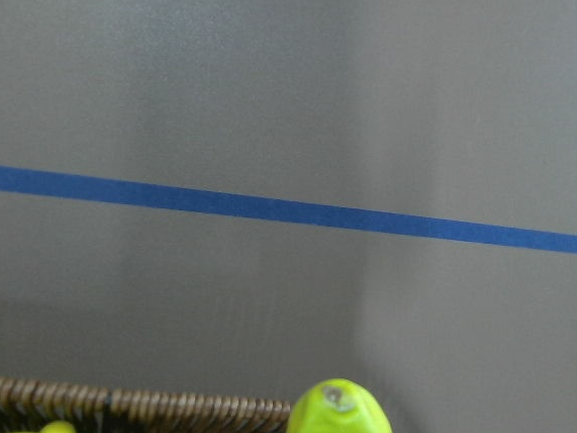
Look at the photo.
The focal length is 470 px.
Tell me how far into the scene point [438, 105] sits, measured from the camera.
9.4 in
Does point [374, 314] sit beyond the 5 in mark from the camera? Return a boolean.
true
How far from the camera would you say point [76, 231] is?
7.9 in
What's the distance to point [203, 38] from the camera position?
8.4 in
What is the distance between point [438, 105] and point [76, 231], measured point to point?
7.2 in
